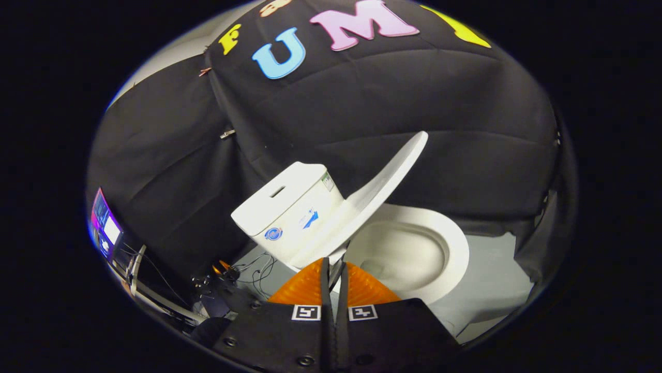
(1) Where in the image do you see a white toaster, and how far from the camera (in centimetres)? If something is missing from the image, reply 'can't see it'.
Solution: can't see it
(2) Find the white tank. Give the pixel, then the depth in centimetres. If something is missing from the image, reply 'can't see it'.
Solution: (290,209), 53.2 cm
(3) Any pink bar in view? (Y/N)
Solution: N
